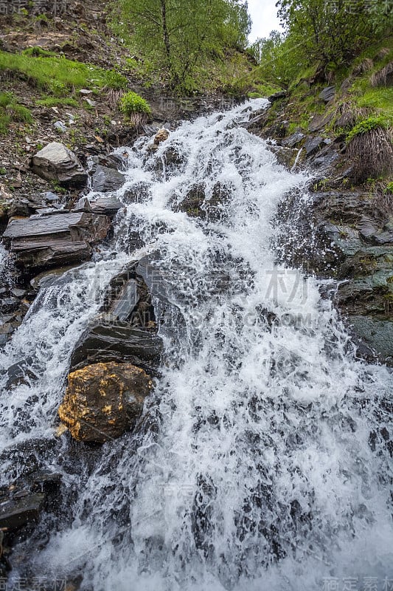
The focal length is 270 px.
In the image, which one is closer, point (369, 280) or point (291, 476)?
point (291, 476)

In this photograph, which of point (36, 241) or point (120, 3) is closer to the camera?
point (36, 241)

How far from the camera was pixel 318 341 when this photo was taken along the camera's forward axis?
4238mm

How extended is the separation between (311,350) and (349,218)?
9.17 feet

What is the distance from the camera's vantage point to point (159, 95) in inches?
467

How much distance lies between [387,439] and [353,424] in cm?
39

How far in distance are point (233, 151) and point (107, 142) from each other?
4.09 metres

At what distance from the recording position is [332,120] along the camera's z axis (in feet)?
22.6

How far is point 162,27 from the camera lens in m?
10.4

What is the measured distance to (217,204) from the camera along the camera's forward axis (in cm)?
670

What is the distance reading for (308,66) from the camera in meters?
9.04

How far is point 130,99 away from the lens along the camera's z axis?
959cm

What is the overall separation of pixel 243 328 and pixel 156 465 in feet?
7.76

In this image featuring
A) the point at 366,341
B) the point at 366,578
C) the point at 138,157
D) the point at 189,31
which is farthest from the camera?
the point at 189,31

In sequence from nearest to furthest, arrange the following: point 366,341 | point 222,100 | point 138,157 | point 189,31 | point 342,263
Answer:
point 366,341 < point 342,263 < point 138,157 < point 189,31 < point 222,100

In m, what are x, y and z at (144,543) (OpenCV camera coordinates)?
(-0.56, 2.65, 2.89)

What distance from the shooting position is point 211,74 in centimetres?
1478

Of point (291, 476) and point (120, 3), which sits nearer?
point (291, 476)

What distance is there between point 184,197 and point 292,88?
6.57 m

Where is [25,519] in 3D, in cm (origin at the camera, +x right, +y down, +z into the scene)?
(-177, 231, 278)

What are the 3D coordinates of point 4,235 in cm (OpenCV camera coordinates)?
(-364, -114, 511)

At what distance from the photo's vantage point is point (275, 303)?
187 inches

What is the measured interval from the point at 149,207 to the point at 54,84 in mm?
6696
